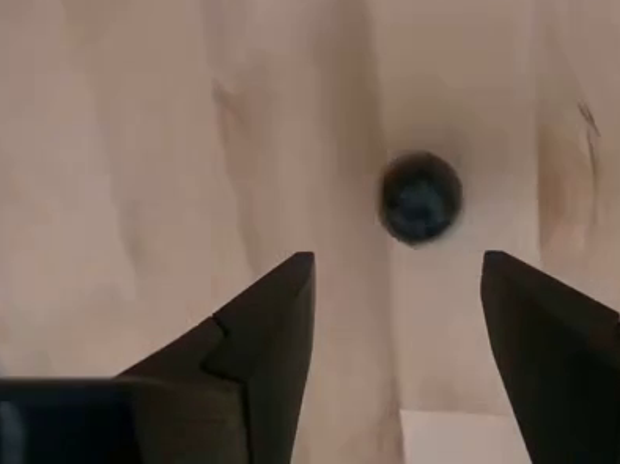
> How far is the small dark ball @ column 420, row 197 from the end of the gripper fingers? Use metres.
0.027
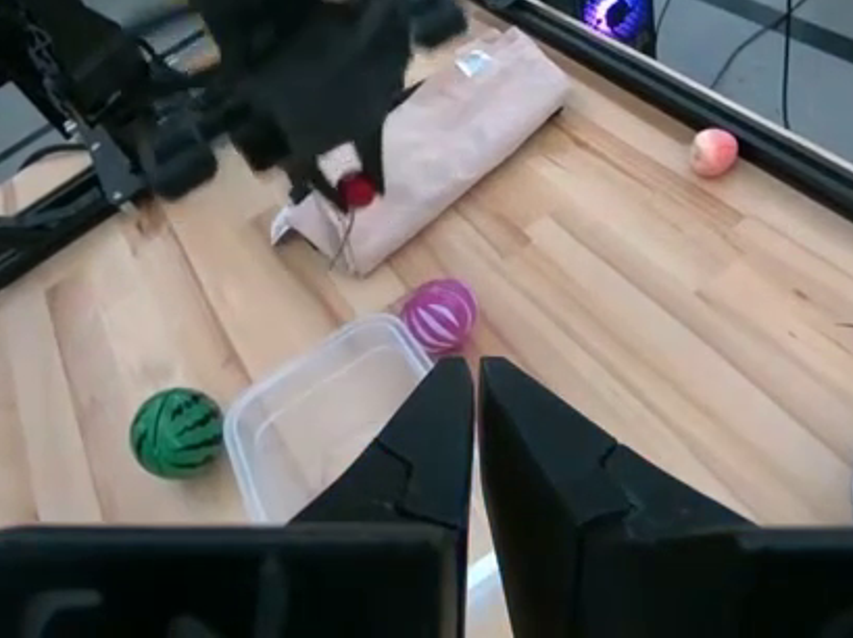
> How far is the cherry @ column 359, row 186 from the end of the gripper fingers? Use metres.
0.303
